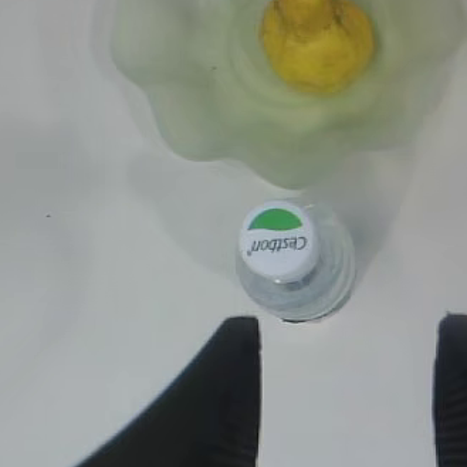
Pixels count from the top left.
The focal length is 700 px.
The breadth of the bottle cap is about 30 mm.
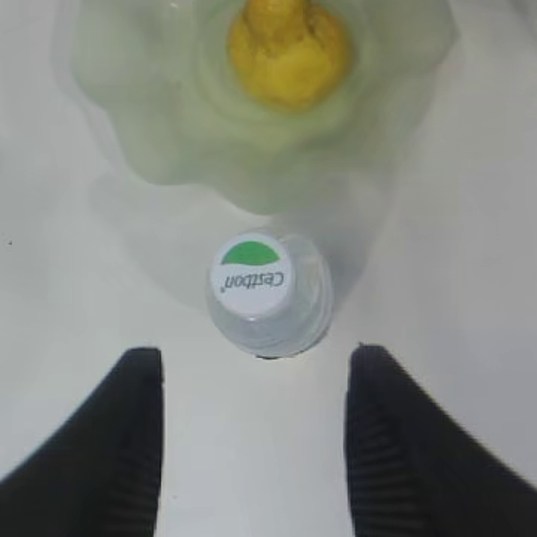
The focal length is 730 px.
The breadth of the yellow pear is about 70 mm.
